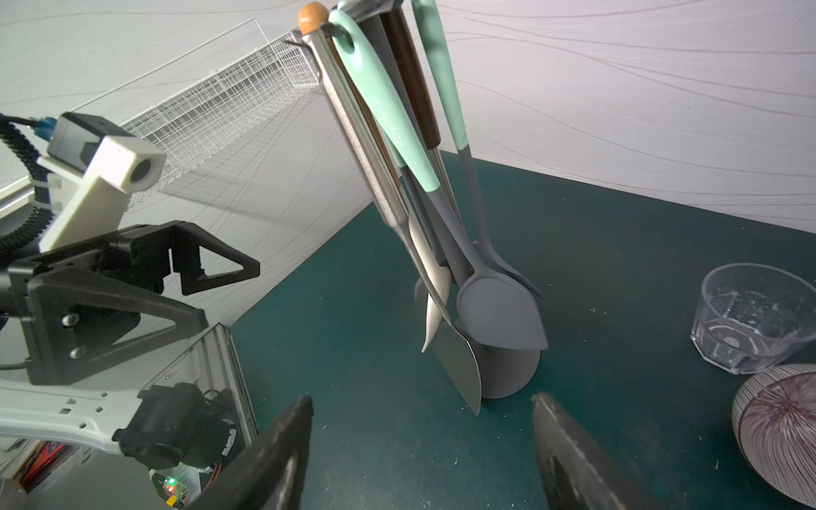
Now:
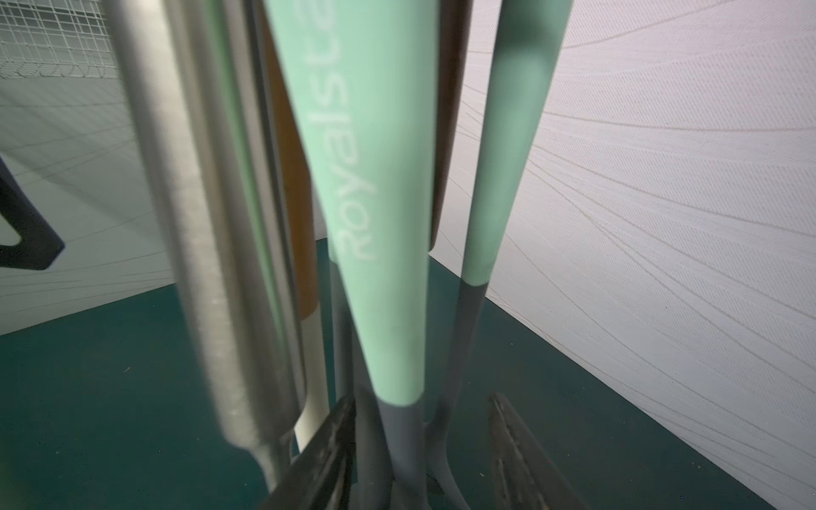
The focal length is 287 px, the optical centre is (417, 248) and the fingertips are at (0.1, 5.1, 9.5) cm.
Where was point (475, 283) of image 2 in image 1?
[458, 150]
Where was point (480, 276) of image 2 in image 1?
[459, 146]
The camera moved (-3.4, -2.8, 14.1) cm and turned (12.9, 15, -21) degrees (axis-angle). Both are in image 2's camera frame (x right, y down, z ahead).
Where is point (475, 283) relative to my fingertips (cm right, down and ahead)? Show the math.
In image 1: (458, 150)
Lens distortion: small, but non-square pixels can throw off triangulation
Estimated depth ~ 9.9 cm
Right of the camera = (x - centre x) * depth / focal length = (475 - 417) * 9.9 / 287 = 2.0 cm
Down from the camera = (y - centre y) * depth / focal length = (283 - 248) * 9.9 / 287 = 1.2 cm
From the fingertips = (right, down, depth) - fingertips = (2.0, 1.2, 9.9) - (0.1, 5.1, 9.5) = (1.9, -3.9, 0.4) cm
Would the fingertips close on that exact spot? no
